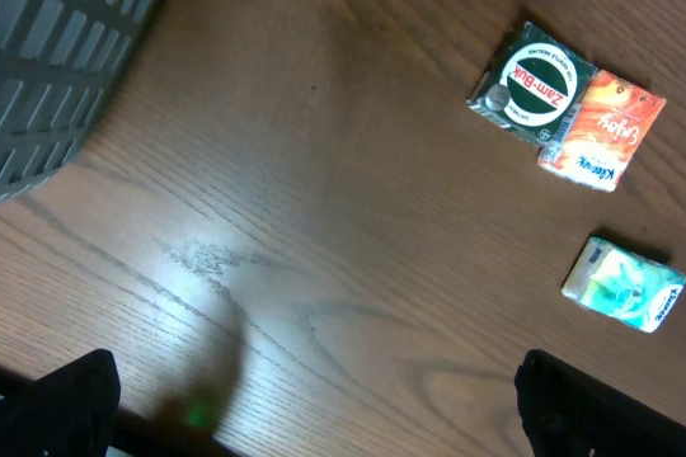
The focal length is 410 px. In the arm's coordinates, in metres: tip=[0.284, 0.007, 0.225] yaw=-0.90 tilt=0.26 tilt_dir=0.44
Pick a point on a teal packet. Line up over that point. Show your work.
Teal packet: at (620, 284)
Spot straight below the gripper: (294, 211)
Error right in the image ≈ 0.254 m
Error up in the image ≈ -0.051 m
Image right, in the arm's axes = (cos(yaw), sin(yaw)) = (cos(-0.90), sin(-0.90)) = (0.622, -0.783)
Image up, in the arm's axes = (-sin(yaw), cos(yaw)) = (0.783, 0.622)
Move = error right × image right + error up × image up = 0.254 × (0.622, -0.783) + (-0.051) × (0.783, 0.622) = (0.118, -0.231) m
New position = tip + move = (0.284, 0.007) + (0.118, -0.231) = (0.402, -0.224) m
Distance to move = √(0.118² + (-0.231)²) = 0.259 m
Already lined up (within 0.02 m)? 0.259 ≥ 0.02, so no
